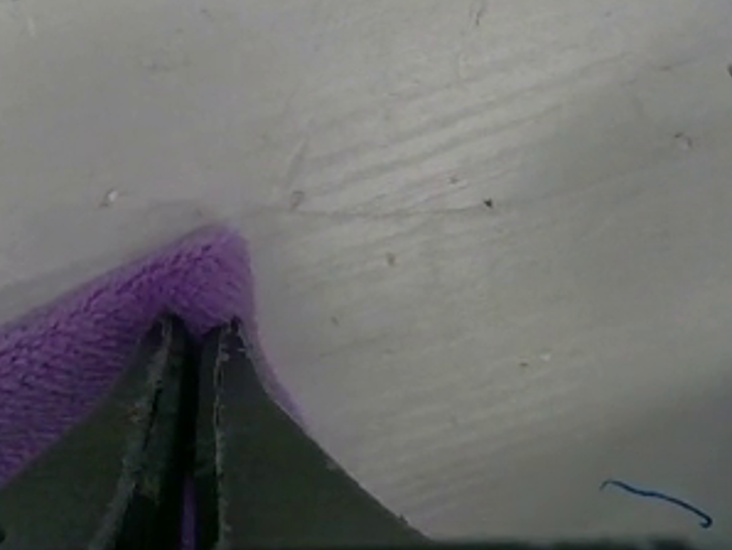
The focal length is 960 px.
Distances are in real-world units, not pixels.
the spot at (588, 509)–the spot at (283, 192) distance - 8.2 cm.
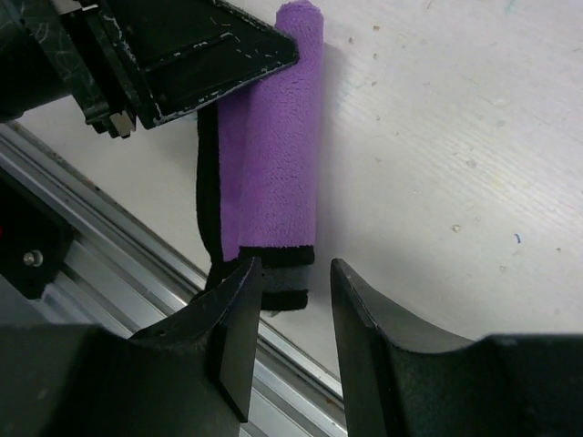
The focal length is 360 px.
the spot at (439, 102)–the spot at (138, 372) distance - 20.0 cm.
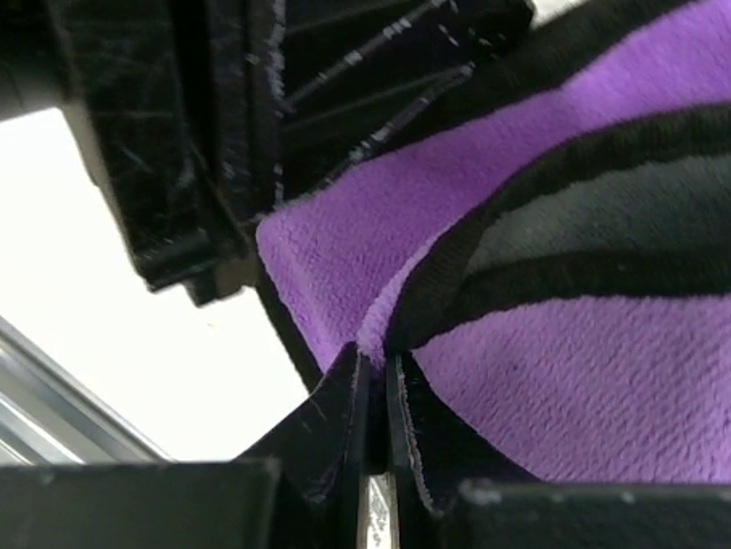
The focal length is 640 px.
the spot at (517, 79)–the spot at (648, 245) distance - 4.9 cm.
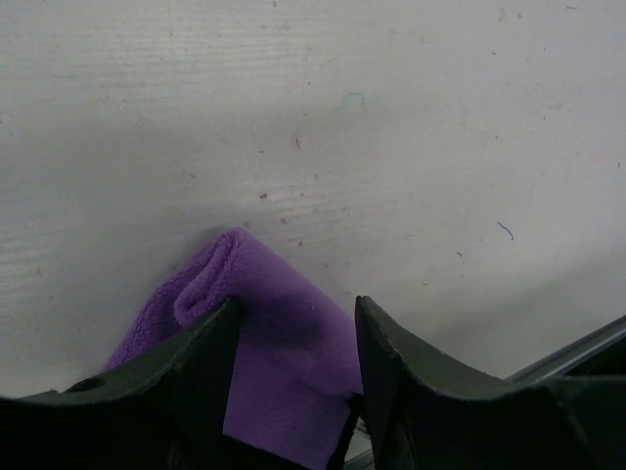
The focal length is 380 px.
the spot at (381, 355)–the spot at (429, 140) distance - 15.4 cm.
